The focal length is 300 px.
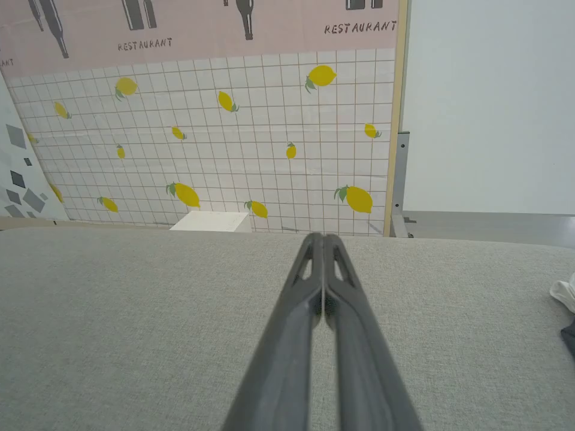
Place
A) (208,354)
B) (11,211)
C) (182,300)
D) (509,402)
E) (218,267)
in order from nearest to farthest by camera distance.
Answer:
(509,402) < (208,354) < (182,300) < (218,267) < (11,211)

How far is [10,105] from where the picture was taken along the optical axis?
107.2 cm

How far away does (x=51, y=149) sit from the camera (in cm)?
112.8

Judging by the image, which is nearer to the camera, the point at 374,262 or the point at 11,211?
the point at 374,262

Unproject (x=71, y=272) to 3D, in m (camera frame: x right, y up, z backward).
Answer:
(-0.285, -0.075, -0.409)

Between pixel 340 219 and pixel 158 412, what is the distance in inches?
31.51

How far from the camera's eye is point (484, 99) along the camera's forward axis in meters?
0.850

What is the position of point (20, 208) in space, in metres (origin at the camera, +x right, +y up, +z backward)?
(-1.156, 0.030, -1.337)

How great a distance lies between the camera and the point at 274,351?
0.211 ft

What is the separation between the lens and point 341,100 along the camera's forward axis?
795mm

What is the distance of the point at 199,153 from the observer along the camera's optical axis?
3.227 feet

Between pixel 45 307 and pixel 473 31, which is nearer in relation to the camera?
pixel 45 307

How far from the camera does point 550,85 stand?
2.580ft

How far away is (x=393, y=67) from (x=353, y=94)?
0.387 ft

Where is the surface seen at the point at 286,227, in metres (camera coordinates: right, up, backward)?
(-0.001, -0.041, -1.020)

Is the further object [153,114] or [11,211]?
[11,211]

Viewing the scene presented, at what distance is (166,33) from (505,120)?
104.0 cm

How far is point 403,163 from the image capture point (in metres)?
0.990

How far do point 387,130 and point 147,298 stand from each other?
712 millimetres

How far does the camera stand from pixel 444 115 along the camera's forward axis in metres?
0.901

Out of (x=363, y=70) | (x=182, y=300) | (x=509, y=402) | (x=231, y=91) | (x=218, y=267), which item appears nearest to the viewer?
(x=509, y=402)

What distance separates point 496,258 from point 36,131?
1.436 metres

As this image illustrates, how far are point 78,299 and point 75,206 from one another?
1092 millimetres
